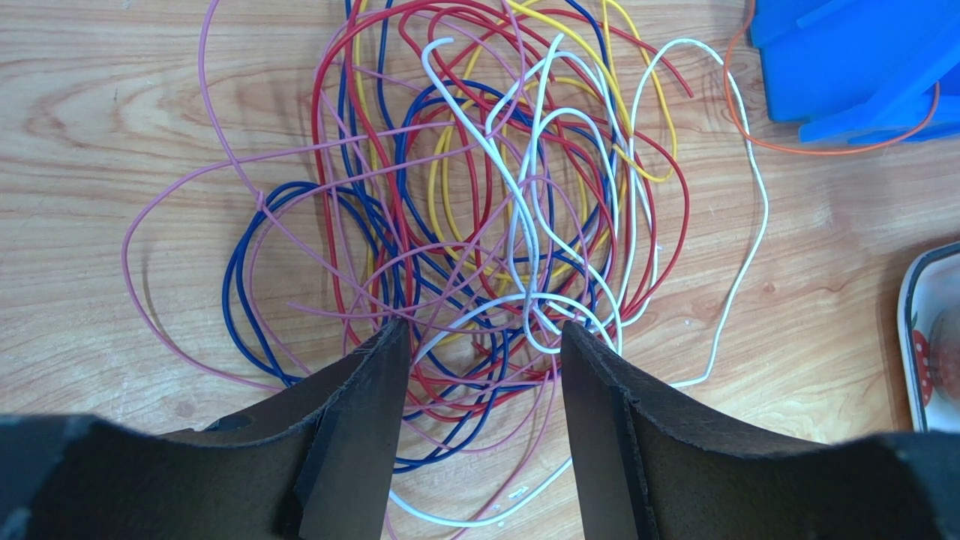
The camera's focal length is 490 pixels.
**tool tip to the blue plastic bin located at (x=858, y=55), distance please
(Unit: inches)**
8.7

**How far apart sideways are the gripper tips and the white strawberry tray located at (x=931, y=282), and in what direction (inches)? Positive means right.**
11.5

**Distance from the jaw tips to the white strawberry tray along the approach axis (inches)?**
4.7

